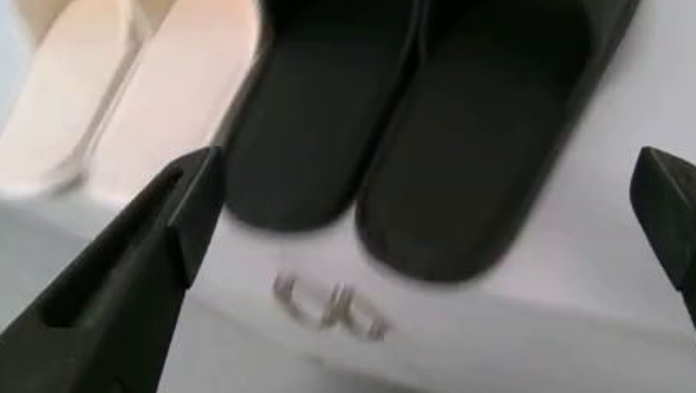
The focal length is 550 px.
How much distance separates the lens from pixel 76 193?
14.36 inches

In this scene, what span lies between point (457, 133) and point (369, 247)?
7.6 centimetres

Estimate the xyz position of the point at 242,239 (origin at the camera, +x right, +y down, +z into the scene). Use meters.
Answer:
(-0.069, 0.028, 0.370)

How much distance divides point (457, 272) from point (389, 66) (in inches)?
4.94

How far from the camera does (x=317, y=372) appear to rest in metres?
1.094

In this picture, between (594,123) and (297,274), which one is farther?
(297,274)

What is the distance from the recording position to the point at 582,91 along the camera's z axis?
0.276 meters

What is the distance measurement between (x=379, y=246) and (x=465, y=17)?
140 millimetres

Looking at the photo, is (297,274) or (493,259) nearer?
(493,259)

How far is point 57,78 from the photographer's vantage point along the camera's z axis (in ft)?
1.236

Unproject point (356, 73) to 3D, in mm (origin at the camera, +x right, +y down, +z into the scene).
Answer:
(6, -72, 321)

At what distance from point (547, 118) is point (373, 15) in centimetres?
12.3

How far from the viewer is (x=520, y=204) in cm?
27.0

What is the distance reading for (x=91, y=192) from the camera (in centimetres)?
35.2

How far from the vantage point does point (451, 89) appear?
29.8 centimetres

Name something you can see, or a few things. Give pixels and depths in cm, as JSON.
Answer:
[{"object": "black slippers", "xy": [438, 76], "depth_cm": 30.3}]

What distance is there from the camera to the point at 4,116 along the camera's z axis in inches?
14.97
